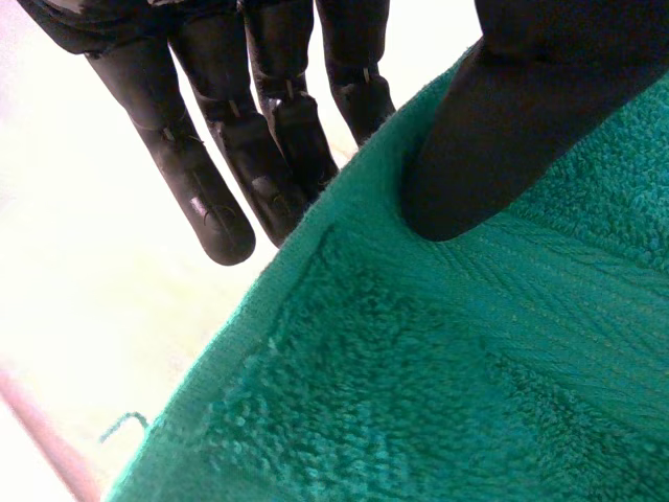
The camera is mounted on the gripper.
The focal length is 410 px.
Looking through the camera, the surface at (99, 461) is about 50.6 centimeters away.
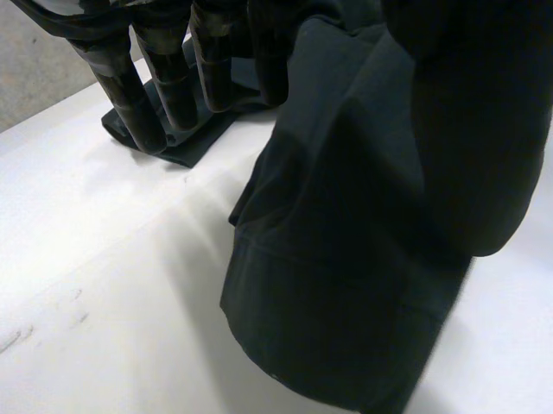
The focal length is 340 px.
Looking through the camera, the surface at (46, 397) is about 17.8 centimeters away.
